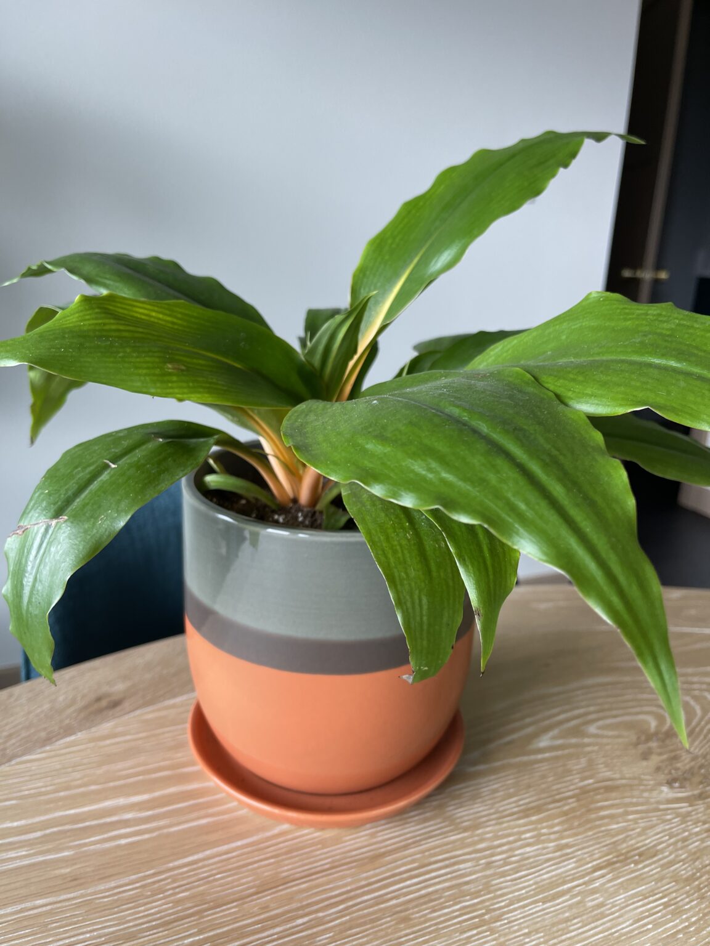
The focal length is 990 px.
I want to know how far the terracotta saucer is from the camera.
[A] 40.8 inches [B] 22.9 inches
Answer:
[B]
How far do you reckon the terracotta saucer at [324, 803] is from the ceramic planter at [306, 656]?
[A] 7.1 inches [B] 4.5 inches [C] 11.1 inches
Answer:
[B]
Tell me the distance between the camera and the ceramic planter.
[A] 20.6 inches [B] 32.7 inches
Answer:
[A]
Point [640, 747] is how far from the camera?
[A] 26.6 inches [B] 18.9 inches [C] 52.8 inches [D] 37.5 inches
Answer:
[A]
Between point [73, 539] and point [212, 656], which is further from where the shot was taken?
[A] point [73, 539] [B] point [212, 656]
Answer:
[B]
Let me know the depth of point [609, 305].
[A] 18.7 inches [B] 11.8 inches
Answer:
[A]
